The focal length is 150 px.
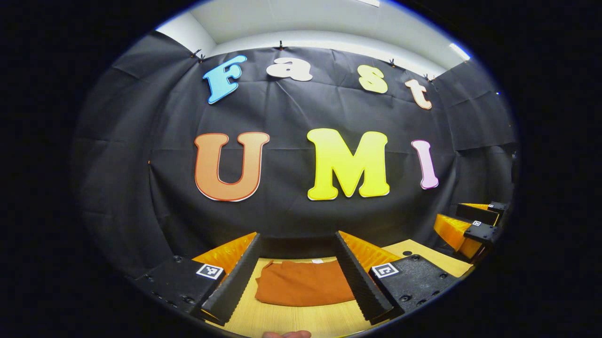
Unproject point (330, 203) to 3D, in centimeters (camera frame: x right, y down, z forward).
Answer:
(11.5, 13.3, 54.0)

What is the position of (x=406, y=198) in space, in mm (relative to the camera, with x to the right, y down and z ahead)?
(501, 140, 568)

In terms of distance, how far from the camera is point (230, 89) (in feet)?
1.826

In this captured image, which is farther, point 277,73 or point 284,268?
point 277,73

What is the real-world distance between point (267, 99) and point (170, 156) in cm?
52.4

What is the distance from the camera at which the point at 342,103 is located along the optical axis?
1.967 feet

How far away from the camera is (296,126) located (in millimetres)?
568

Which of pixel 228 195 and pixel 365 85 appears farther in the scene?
pixel 365 85

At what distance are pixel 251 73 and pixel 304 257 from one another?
103.8 cm

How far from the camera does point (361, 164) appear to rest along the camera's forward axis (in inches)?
22.21

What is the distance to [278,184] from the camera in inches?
21.10

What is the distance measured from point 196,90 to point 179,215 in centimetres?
71.6

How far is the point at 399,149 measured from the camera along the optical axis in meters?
0.588

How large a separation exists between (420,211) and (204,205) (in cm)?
102.6

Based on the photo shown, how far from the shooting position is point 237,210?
1.678 ft

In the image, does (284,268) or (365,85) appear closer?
(284,268)

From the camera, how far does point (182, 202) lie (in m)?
0.485
